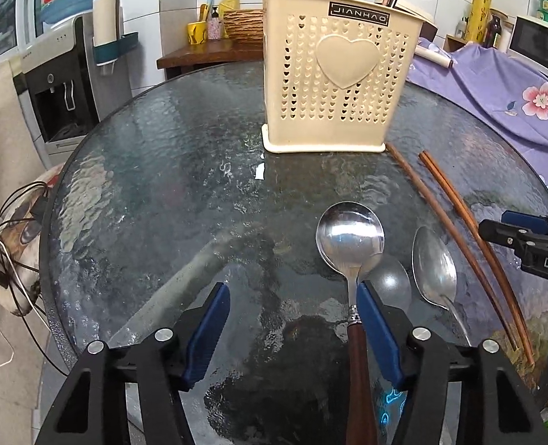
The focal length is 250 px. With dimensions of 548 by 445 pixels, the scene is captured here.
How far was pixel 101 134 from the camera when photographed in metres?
0.29

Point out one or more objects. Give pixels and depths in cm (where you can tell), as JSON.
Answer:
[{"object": "all-steel oval spoon", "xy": [434, 268], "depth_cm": 13.7}, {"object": "round dark textured-glass table", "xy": [151, 173]}, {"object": "round bowl", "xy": [351, 239], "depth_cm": 14.9}]

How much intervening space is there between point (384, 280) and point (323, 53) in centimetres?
17.8

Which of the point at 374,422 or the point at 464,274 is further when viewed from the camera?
the point at 464,274

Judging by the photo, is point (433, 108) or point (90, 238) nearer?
point (90, 238)

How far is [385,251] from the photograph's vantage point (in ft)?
0.55

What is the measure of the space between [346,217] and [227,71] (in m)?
0.48

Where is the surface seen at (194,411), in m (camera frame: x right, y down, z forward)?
(-0.043, 0.097, 0.098)

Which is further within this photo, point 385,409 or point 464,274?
point 464,274

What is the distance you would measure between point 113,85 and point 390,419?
1.06 meters

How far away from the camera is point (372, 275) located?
0.14 m

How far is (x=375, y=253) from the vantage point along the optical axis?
14.7cm

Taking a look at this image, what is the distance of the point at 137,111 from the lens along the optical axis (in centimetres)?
33.9

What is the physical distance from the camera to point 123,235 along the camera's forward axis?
174mm

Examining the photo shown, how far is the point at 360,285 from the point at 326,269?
0.05 m

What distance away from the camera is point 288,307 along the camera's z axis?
0.14m

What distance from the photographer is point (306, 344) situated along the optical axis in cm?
12.5

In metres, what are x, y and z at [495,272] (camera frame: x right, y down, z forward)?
(0.181, 0.043, 0.145)
